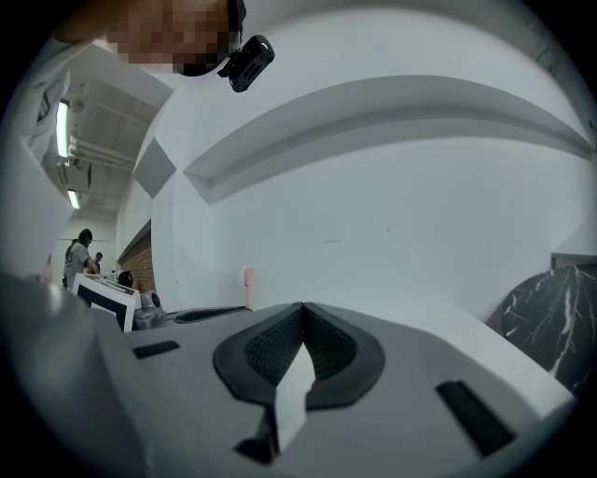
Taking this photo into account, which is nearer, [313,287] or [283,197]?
[313,287]

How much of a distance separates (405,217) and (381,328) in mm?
414

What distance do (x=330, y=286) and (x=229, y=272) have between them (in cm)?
43.8

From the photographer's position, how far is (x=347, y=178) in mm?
421

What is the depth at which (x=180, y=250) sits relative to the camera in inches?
18.62

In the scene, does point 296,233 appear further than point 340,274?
Yes

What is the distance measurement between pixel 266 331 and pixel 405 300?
46.8cm

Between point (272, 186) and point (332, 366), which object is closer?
point (332, 366)

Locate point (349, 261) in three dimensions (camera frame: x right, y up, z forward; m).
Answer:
(0.146, -0.074, 0.419)

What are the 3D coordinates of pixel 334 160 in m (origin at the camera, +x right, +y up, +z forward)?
(0.109, 0.262, 0.434)

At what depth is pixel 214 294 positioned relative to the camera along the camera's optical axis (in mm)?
580

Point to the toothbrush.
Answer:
(248, 280)

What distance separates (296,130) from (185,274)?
720 mm

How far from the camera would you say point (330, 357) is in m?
0.071

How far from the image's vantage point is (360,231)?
16.10 inches

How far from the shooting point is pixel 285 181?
0.492 meters

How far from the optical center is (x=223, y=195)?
600 millimetres

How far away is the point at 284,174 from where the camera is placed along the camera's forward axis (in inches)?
19.46
